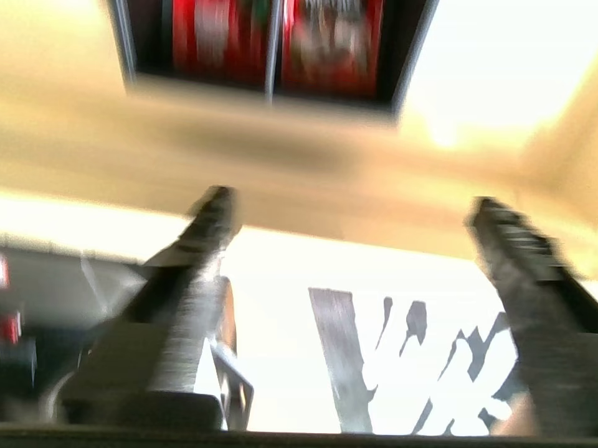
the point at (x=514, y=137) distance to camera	0.312 metres
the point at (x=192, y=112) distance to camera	0.300 metres
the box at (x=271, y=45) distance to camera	0.259 metres
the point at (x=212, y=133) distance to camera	0.309 metres
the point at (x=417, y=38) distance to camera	0.225 metres
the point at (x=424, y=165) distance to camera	0.325 metres
